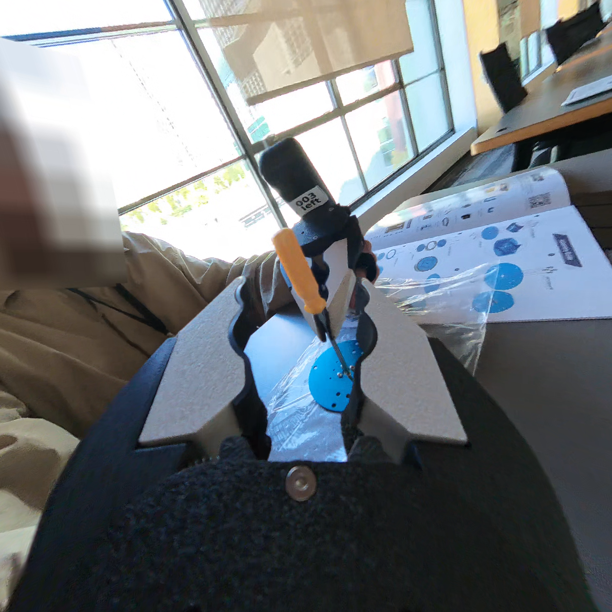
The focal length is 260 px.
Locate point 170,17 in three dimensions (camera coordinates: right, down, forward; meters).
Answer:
(-0.835, -1.774, 1.580)

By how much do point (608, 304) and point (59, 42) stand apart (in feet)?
7.656

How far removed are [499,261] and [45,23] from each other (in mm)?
2283

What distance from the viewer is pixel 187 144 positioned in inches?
68.85

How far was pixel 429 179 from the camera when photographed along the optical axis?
10.304ft

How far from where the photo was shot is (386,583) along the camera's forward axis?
0.126 ft

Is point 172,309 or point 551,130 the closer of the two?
point 172,309

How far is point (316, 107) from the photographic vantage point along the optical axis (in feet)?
7.679

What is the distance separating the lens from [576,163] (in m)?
0.411

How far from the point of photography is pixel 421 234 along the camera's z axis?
43.5cm

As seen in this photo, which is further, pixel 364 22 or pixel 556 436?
pixel 364 22

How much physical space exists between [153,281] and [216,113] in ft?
6.342

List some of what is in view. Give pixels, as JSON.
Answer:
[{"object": "window", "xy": [331, 115]}]

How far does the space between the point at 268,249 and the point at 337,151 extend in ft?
4.167

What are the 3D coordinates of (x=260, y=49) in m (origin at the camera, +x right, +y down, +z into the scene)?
(-0.307, -1.735, 1.735)

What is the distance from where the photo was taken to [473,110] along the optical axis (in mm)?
3685

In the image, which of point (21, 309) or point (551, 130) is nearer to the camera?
point (21, 309)

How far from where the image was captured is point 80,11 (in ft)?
4.414
